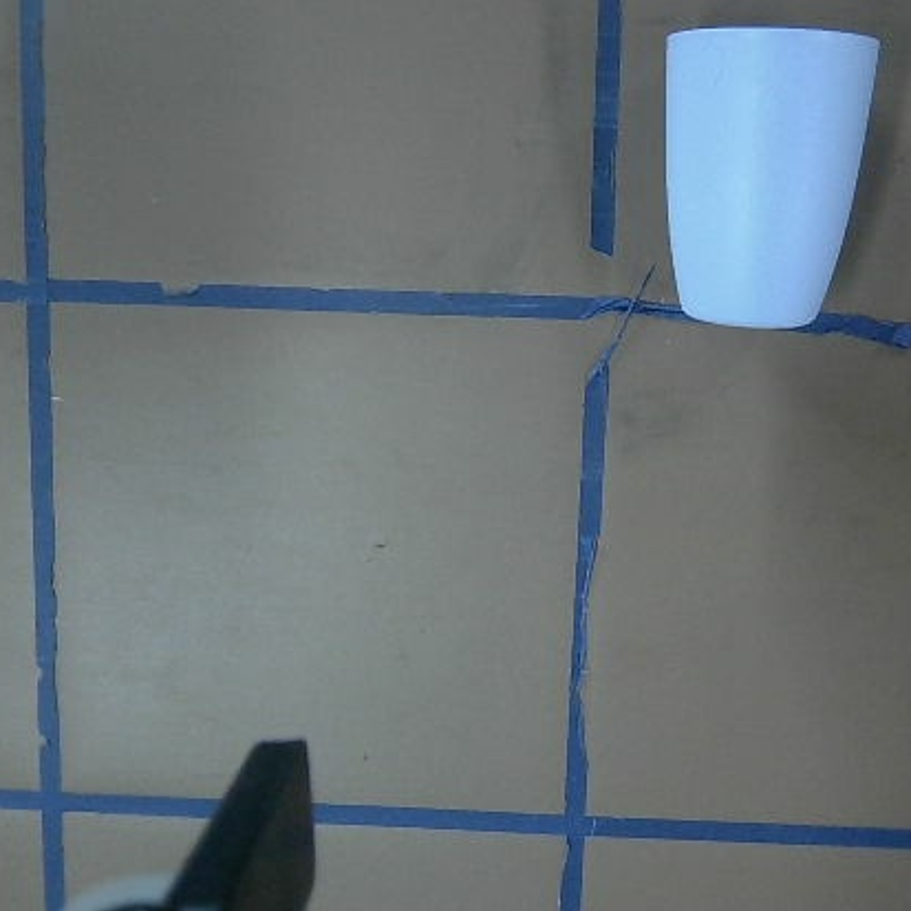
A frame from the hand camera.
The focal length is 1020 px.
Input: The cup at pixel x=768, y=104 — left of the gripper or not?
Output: No.
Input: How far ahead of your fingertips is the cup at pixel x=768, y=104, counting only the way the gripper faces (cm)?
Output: 22 cm ahead.
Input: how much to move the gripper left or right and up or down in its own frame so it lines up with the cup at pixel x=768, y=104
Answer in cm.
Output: It's 6 cm right and 14 cm up in the gripper's frame.
